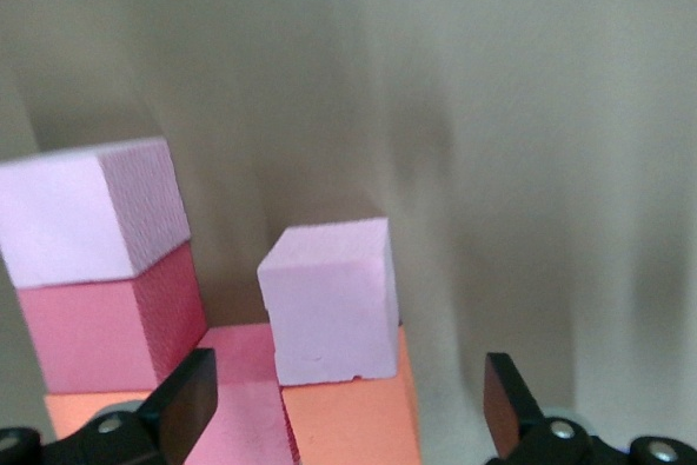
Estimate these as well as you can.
<question>If this image were mirrored top-to-bottom, would the pink foam cube at (103, 334) then be to the right or left of the pink block at (325, 276)?
Options: right | left</question>
<answer>left</answer>
<question>Suppose the pink foam cube at (103, 334) moved straight down the image without any sideways drift. Would it end up in the left half of the frame?
Options: yes | no</question>
<answer>yes</answer>
